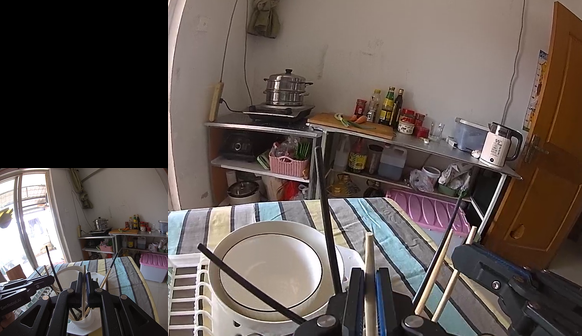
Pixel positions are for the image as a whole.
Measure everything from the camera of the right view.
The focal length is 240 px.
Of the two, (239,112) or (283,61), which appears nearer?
(239,112)

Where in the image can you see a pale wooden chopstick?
(369,252)

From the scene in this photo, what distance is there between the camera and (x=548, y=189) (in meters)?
1.29

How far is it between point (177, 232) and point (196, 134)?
105.4 centimetres

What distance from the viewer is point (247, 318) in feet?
0.50

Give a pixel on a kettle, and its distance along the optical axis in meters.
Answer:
(500,145), 1.144 meters

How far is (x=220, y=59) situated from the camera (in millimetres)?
1081

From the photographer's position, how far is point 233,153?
131.2cm

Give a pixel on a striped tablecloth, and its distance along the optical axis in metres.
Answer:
[394,221], 0.503 metres

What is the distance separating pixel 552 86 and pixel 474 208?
3.215 feet

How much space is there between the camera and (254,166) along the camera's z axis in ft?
4.21

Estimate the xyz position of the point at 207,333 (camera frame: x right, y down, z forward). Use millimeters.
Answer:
(-195, 176, 168)

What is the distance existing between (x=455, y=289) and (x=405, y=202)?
1115 mm

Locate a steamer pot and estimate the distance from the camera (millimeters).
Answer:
(288, 89), 1243 millimeters

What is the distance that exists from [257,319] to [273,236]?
4.76 inches

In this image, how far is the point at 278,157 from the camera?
1.22 meters

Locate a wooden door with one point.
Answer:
(560, 137)

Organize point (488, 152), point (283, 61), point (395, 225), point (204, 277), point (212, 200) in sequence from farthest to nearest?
point (283, 61), point (212, 200), point (488, 152), point (395, 225), point (204, 277)

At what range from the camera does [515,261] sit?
4.909 ft

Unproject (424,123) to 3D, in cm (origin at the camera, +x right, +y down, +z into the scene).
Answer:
(33.1, -31.1, 157.7)

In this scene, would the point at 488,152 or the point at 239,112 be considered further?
the point at 239,112

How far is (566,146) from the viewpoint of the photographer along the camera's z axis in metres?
1.18
